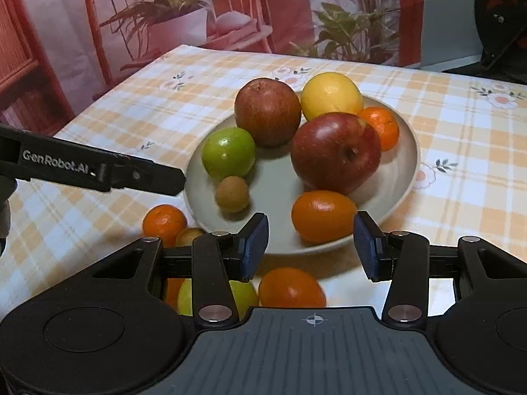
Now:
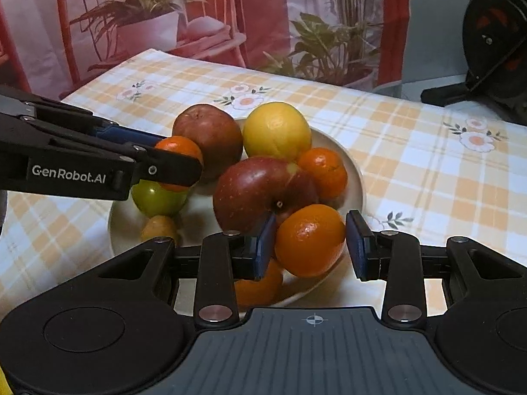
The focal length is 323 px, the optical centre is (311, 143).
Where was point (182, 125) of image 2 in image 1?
[246, 96]
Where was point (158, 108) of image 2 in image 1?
[204, 93]
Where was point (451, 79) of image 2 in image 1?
[467, 59]
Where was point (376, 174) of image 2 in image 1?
[420, 131]
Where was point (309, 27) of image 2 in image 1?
[331, 16]
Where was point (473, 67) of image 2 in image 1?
[488, 46]
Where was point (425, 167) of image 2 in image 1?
[461, 123]
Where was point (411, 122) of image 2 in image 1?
[443, 88]
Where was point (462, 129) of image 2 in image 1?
[488, 91]
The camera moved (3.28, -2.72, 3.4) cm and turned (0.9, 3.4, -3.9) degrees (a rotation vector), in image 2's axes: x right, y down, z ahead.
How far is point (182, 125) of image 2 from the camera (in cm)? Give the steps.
In image 1: (246, 96)
Lens distortion: too large to triangulate
Depth by eye: about 24.5 cm
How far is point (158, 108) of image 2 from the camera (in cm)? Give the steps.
In image 1: (204, 93)
Lens distortion: too large to triangulate
Depth by eye: about 39.0 cm
